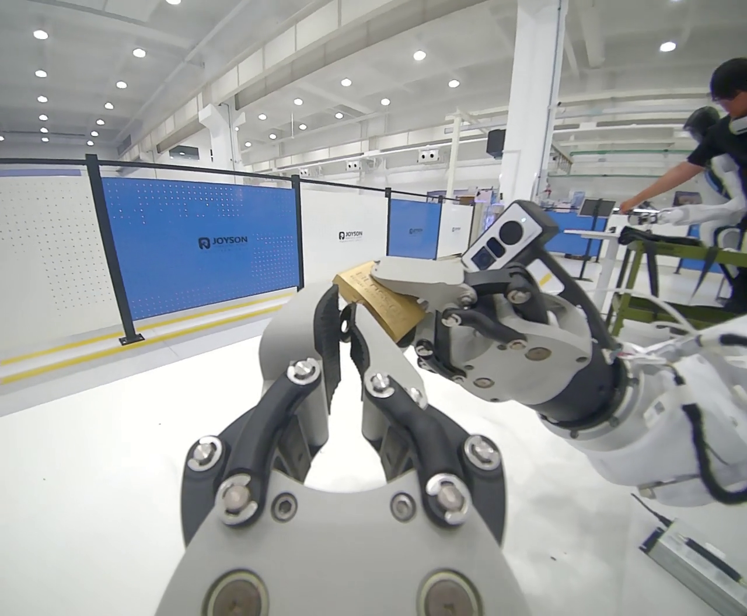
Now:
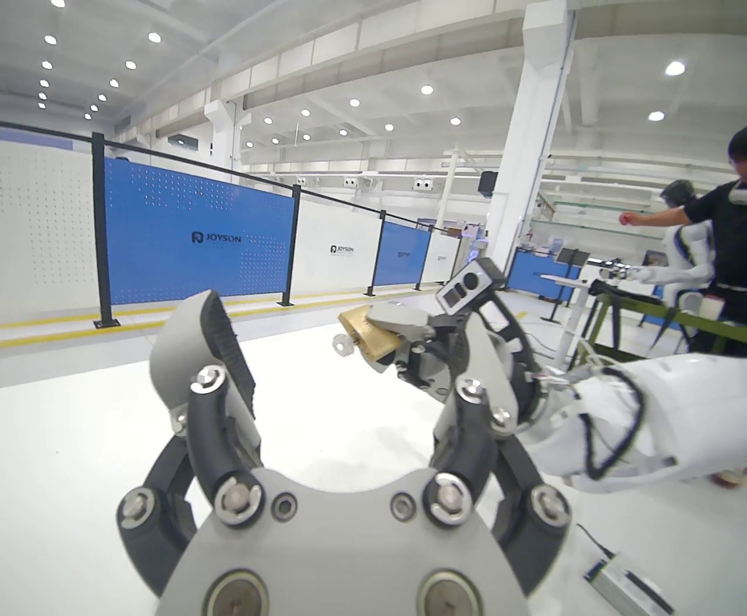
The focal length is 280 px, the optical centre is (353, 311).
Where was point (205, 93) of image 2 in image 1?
[197, 100]
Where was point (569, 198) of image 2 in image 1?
[586, 147]
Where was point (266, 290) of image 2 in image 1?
[280, 286]
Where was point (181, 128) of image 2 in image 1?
[179, 139]
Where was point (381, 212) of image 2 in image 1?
[387, 190]
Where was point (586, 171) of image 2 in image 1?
[600, 115]
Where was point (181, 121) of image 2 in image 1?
[178, 132]
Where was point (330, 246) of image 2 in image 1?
[338, 233]
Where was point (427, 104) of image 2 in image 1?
[421, 71]
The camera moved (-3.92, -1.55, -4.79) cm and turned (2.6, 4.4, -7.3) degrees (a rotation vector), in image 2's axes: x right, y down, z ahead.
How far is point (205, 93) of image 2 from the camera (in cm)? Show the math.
Same point in image 1: (197, 100)
Lens distortion: too large to triangulate
Depth by eye ~ 633.9 cm
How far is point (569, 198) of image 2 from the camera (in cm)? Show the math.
Same point in image 1: (586, 147)
Lens distortion: too large to triangulate
Depth by eye ~ 556.9 cm
